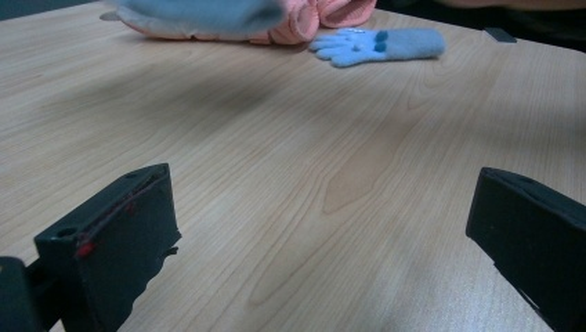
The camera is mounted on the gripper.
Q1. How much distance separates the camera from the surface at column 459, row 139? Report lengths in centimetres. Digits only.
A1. 20.9

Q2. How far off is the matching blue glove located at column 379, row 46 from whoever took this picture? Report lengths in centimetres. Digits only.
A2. 30.2

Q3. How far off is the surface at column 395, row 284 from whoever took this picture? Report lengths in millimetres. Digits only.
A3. 129

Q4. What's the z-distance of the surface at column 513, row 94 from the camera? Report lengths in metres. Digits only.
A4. 0.258

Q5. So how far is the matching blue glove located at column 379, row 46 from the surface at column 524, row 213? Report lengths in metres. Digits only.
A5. 0.270

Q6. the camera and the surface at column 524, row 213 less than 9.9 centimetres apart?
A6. Yes

